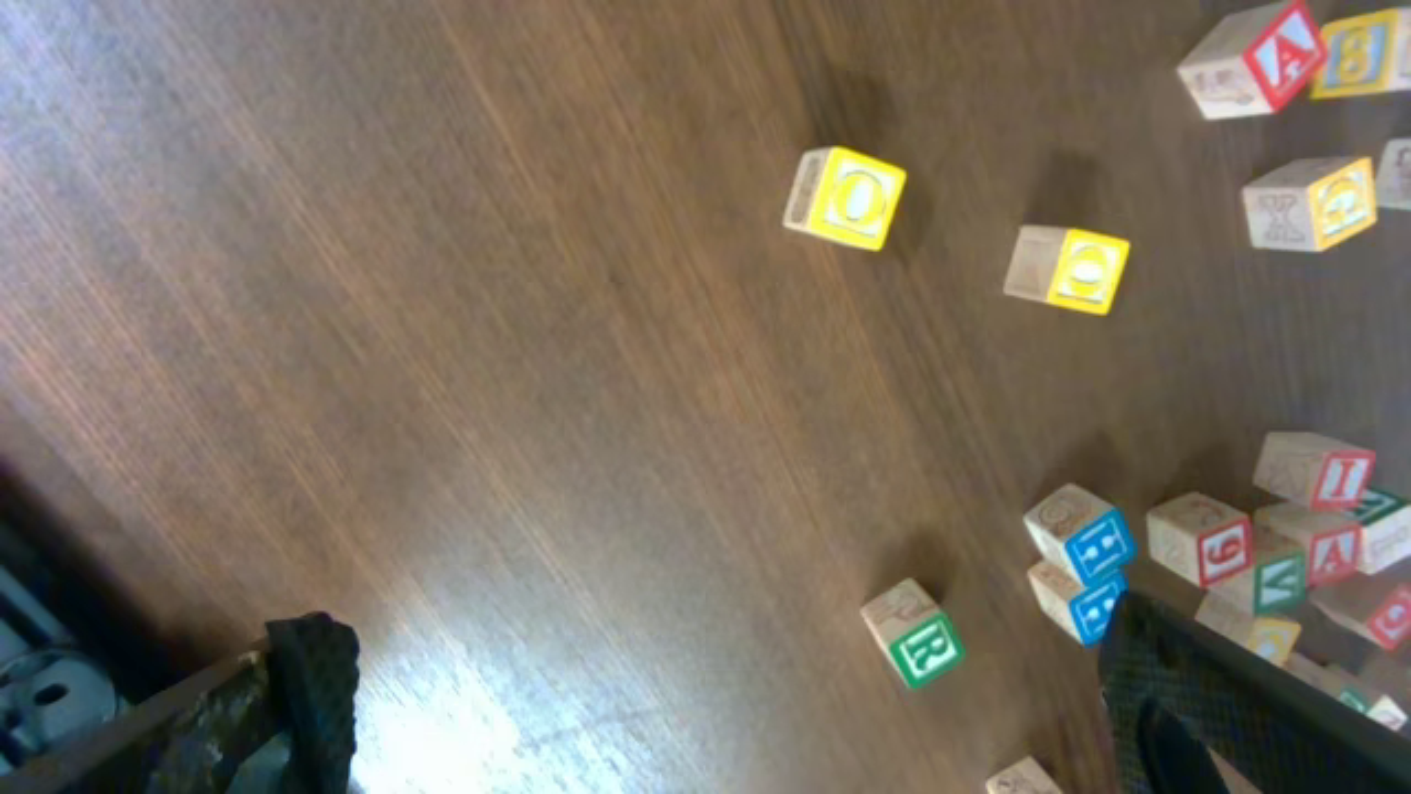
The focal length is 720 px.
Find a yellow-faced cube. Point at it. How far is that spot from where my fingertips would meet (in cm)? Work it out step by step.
Where the fingertips would meet: at (699, 651), depth ≈ 9.5 cm
Yellow-faced cube: at (845, 195), depth ≈ 25.7 cm
Ahead = object depth - fingertip depth = 25.7 - 9.5 = 16.2 cm
Right of the fingertips ≈ 5.1 cm
Down from the fingertips ≈ -10.7 cm
Straight-line distance = √(ahead² + right² + down²) = √(16.2² + 5.1² + (-10.7)²) = 20.1 cm
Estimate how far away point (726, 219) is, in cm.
28.1
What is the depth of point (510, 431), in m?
0.287
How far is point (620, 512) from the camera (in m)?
0.306
